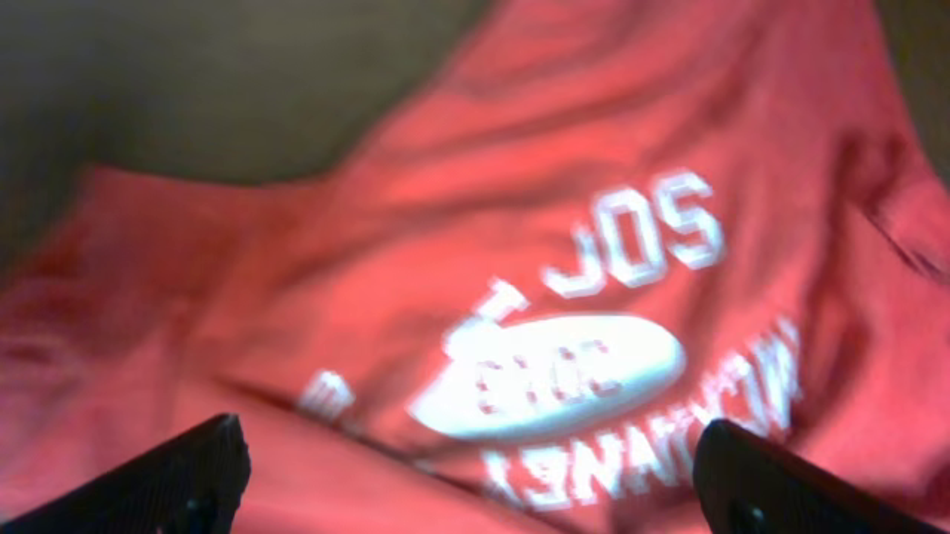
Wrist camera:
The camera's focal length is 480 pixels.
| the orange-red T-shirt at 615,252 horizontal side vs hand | Right. |
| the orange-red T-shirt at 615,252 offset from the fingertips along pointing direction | 18.4 centimeters. |
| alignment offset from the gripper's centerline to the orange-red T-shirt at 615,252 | Right 8.2 centimeters, then down 3.7 centimeters. |
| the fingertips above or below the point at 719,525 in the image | Above. |
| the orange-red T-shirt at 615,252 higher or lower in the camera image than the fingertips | Higher. |
